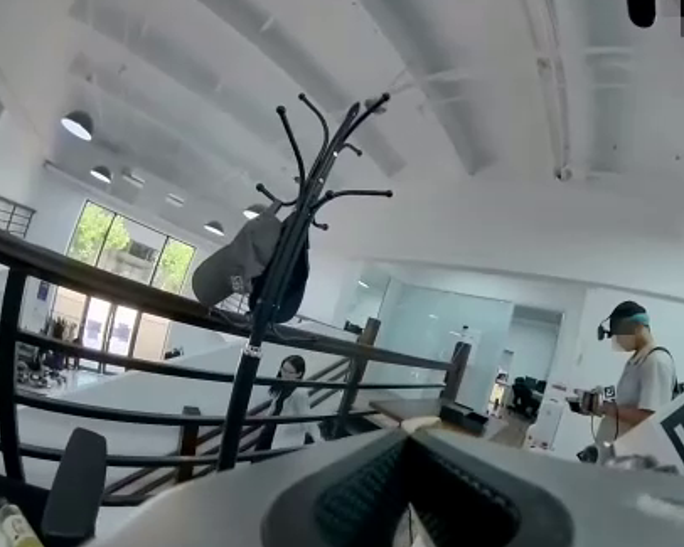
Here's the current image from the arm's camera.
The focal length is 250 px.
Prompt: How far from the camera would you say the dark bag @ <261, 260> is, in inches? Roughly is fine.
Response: About 25 in.

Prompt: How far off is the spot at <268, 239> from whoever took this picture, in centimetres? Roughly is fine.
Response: Close to 63 cm.

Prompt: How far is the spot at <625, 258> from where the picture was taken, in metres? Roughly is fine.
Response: It's about 1.50 m away.

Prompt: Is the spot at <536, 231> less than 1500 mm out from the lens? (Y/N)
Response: N

